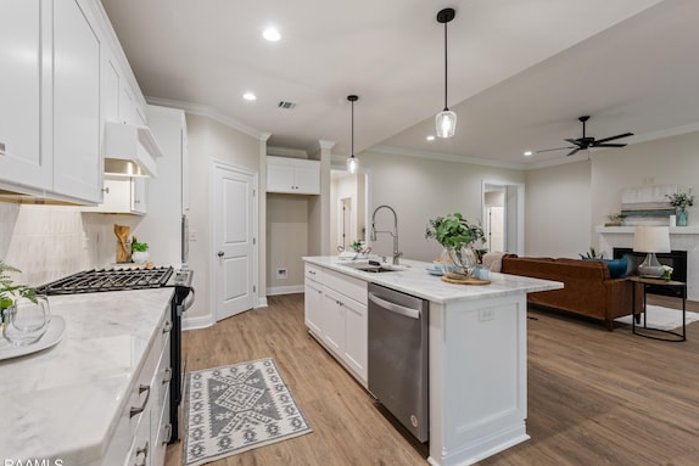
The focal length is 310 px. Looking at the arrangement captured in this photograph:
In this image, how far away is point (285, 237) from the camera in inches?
228

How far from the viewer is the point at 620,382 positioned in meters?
2.53

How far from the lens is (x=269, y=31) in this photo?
7.67 ft

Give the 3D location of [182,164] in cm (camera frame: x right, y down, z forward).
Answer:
(-166, -68, 307)

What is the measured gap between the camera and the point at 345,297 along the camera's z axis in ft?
8.56

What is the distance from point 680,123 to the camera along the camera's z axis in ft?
16.8

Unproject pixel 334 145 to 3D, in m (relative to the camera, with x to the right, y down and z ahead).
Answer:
(-0.27, -1.53, 5.40)

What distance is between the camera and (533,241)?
828 centimetres

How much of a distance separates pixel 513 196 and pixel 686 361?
6282 mm

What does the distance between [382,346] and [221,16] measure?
2545mm

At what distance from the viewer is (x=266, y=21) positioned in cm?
224

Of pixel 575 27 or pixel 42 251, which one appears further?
pixel 575 27

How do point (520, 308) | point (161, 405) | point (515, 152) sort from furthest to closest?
point (515, 152), point (520, 308), point (161, 405)

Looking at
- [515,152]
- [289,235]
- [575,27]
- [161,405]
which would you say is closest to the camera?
[161,405]

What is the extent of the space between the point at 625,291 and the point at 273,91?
4694mm

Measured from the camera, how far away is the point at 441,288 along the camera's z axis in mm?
1791

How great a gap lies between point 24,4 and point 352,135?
3.82 metres

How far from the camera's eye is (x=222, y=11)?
7.00 feet

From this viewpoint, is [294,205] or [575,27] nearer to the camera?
[575,27]

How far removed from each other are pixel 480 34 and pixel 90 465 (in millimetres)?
3030

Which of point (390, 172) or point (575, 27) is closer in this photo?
point (575, 27)

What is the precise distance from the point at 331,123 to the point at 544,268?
3.50 meters

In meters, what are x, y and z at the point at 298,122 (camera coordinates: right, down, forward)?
(-0.71, -1.56, 4.35)
